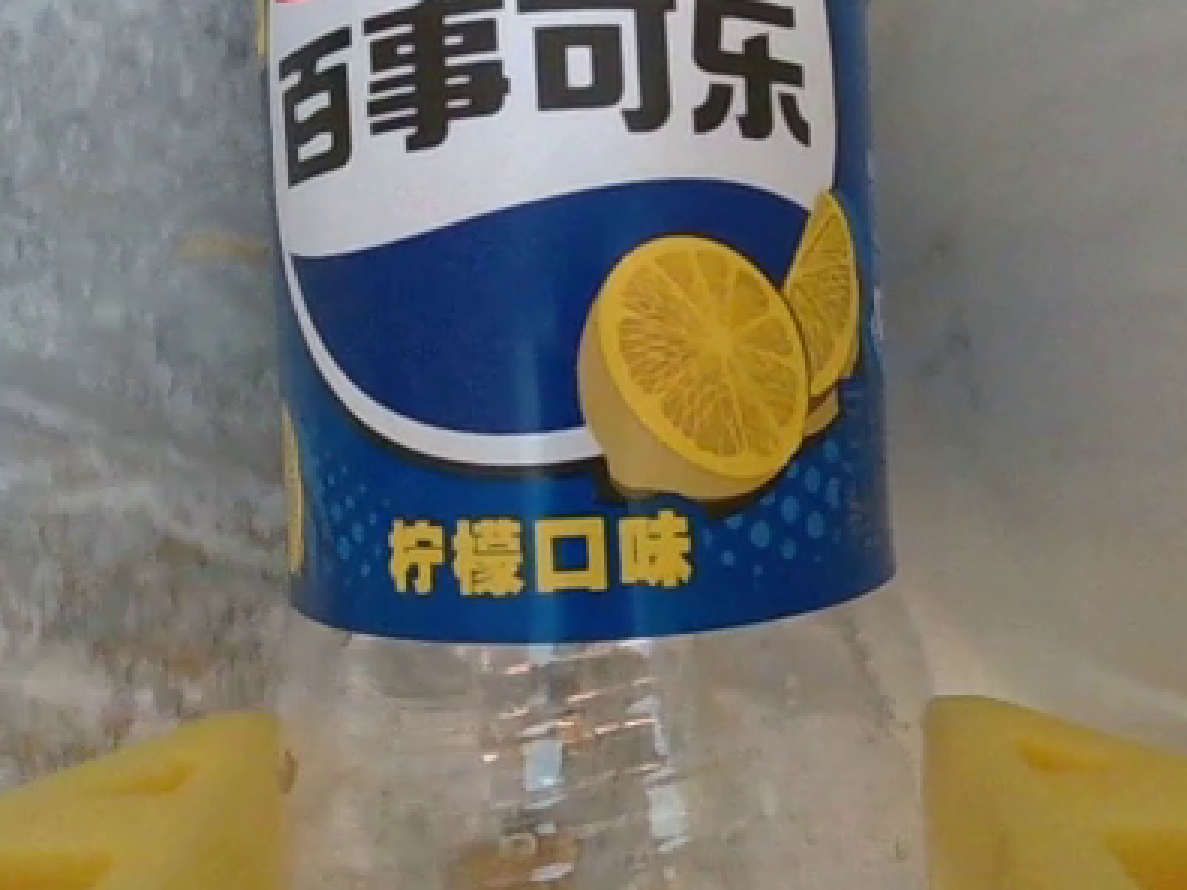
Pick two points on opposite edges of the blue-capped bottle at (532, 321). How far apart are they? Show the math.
True size ≈ 4.5 cm
Endpoints: (284, 330), (875, 309)
Size in the image = √((875 - 284)² + (330 - 309)²) = 591 px
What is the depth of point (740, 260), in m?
0.08
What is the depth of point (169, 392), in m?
0.12
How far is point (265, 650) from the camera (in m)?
0.13
